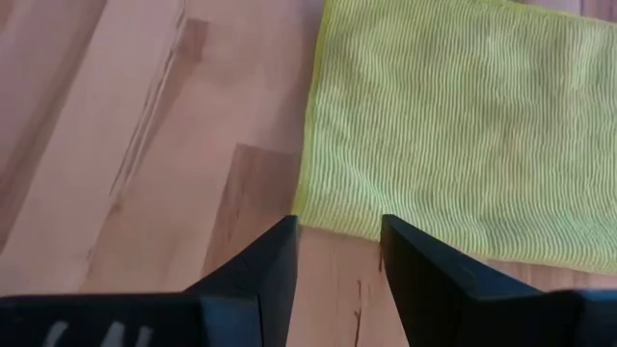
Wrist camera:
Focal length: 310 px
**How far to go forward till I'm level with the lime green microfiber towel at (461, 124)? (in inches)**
2.7 inches

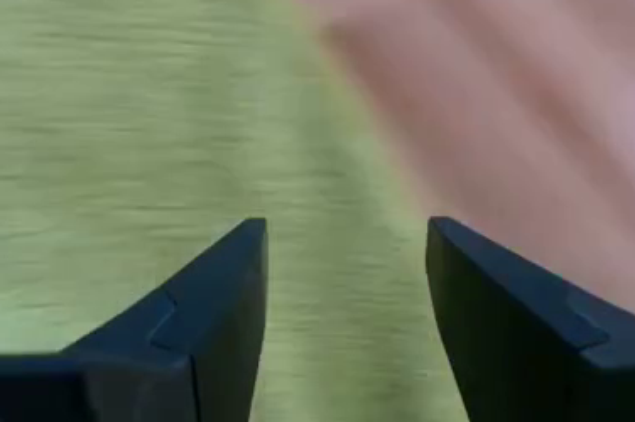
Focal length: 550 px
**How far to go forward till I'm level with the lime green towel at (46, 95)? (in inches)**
2.5 inches

